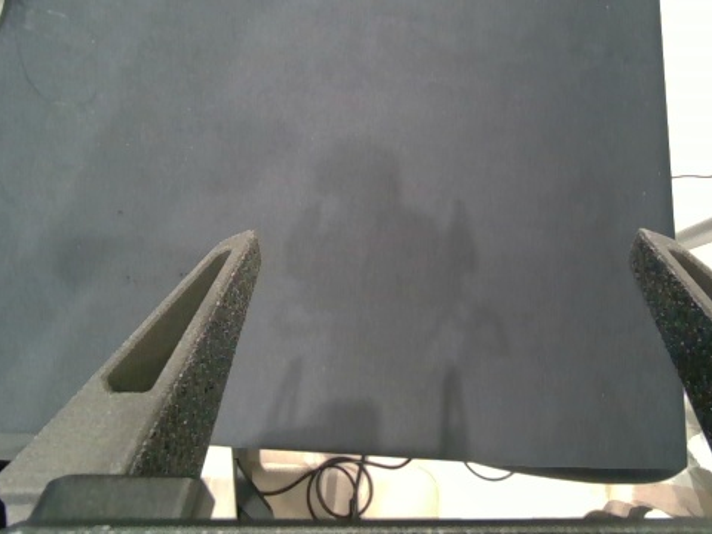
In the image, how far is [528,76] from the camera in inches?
15.25

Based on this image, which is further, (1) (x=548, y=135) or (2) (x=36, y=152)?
(1) (x=548, y=135)

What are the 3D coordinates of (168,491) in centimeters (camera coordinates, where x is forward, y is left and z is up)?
(6.4, 2.4, -2.9)

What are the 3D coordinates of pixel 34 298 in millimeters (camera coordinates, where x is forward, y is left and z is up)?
(318, 199, -20)

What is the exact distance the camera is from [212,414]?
9.8 cm

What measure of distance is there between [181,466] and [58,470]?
19mm

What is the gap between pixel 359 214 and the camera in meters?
0.348

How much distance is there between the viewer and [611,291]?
1.151 ft

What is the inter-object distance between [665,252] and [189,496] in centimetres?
10.6

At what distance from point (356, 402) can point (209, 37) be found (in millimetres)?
288

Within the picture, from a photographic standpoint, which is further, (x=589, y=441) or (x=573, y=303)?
(x=573, y=303)

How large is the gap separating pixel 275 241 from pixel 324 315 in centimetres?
6.2

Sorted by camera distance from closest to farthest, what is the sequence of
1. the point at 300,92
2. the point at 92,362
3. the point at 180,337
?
1. the point at 180,337
2. the point at 92,362
3. the point at 300,92

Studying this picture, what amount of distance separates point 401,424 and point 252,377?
0.333 ft

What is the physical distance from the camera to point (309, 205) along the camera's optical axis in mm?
347

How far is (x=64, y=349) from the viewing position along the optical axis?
1.027 feet

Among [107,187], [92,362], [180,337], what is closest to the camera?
[180,337]

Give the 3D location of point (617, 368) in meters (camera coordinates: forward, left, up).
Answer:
(0.337, -0.193, -0.075)

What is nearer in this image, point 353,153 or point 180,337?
point 180,337

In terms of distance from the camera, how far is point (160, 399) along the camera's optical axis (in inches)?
3.08

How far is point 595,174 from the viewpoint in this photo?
0.372 m

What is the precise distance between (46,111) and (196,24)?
12.1cm

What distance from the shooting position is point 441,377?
0.326 m
